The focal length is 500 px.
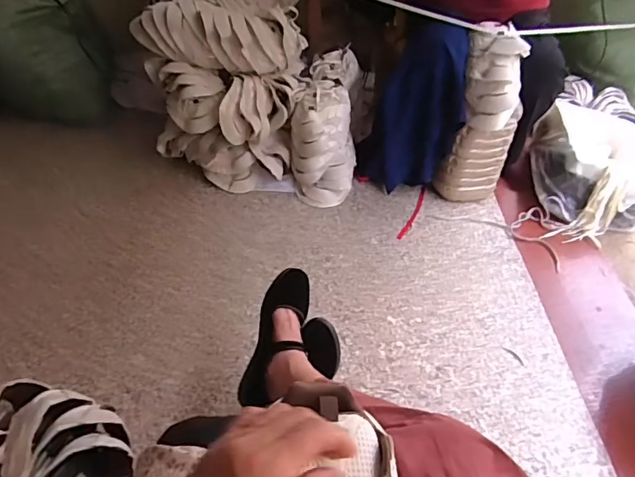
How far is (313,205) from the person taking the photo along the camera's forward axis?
137.2 centimetres

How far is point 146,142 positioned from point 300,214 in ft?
1.976

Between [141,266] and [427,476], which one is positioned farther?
[141,266]

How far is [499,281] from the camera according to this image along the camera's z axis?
3.893ft

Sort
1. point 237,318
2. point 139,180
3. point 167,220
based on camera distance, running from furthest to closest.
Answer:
point 139,180 > point 167,220 > point 237,318

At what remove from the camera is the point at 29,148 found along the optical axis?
1.530 meters

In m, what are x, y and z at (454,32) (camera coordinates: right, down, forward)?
(0.349, -0.525, 1.275)

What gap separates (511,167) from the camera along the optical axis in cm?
148.5

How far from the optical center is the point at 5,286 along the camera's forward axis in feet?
3.599

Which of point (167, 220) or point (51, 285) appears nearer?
point (51, 285)

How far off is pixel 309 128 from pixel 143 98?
733 mm

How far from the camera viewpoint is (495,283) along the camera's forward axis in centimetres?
118.0

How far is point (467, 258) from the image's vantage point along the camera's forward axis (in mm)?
1253

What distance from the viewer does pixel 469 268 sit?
48.22 inches

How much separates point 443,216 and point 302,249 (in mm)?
412

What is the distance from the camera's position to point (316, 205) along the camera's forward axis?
4.503 ft

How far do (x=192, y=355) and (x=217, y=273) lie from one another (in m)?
0.231

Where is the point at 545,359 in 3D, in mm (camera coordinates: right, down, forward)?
(466, 248, 1022)

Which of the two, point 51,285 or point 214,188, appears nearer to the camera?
point 51,285

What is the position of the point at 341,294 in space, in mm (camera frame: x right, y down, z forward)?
(54, 127, 1132)

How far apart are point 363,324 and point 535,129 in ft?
3.155

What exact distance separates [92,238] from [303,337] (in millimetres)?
710

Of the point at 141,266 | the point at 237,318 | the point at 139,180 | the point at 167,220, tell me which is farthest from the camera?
the point at 139,180
